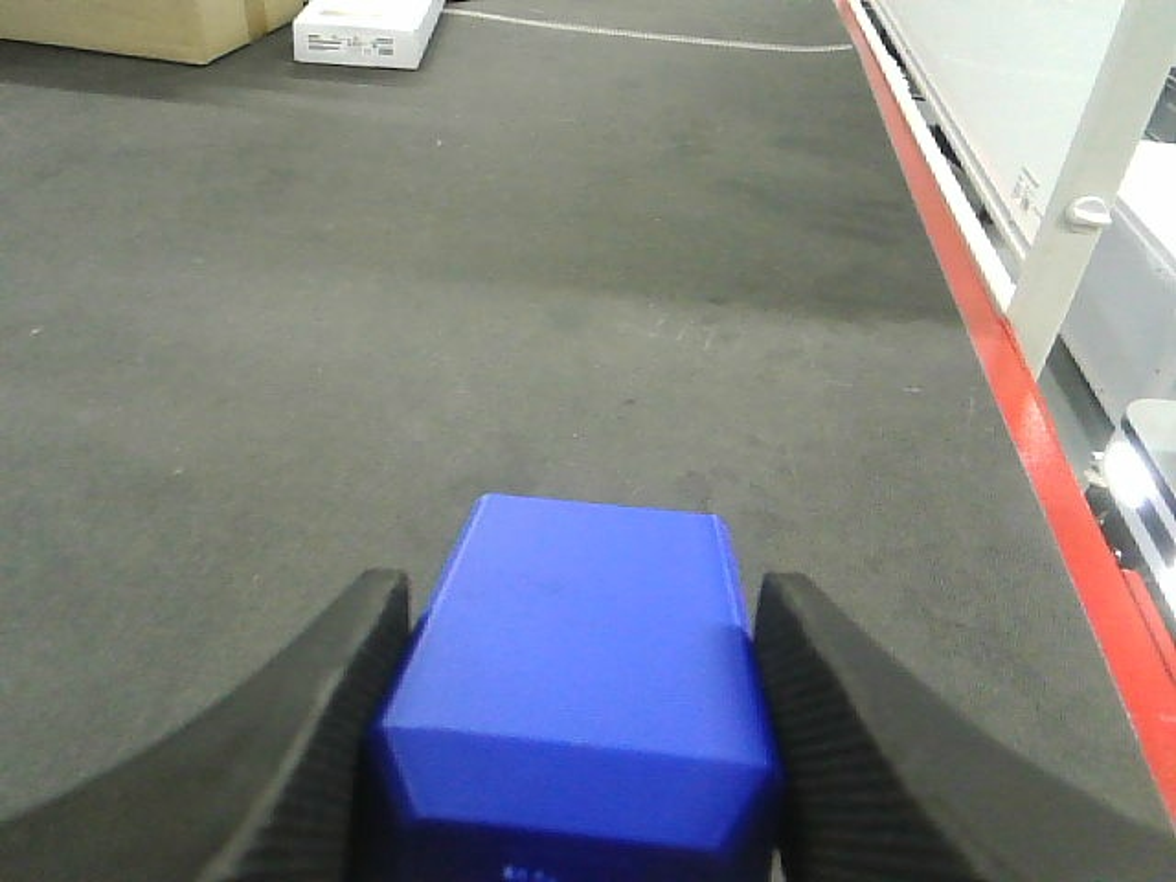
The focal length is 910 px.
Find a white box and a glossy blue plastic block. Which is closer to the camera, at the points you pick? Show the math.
White box: at (337, 32), depth: about 104.0 cm
Glossy blue plastic block: at (570, 734), depth: about 9.1 cm
Comparison: 9.1 < 104.0
Closer: glossy blue plastic block
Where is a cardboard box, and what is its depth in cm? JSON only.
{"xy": [193, 32], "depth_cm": 99.9}
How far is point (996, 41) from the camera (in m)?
0.85
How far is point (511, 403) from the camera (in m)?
0.56
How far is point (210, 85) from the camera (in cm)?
97.2
